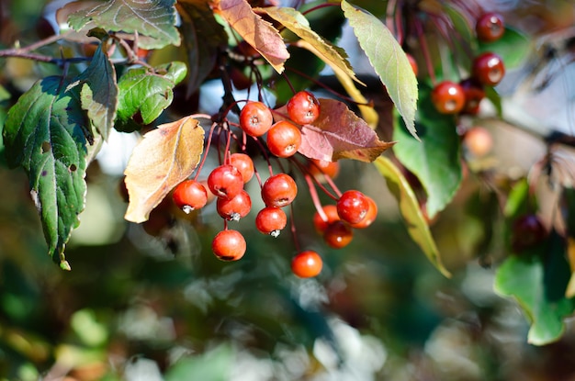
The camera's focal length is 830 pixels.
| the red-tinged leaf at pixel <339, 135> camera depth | 22.2 cm |
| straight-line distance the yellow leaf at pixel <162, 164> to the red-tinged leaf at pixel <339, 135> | 4.7 cm |
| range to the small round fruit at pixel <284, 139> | 21.9 cm |
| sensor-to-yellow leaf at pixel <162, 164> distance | 21.2 cm |
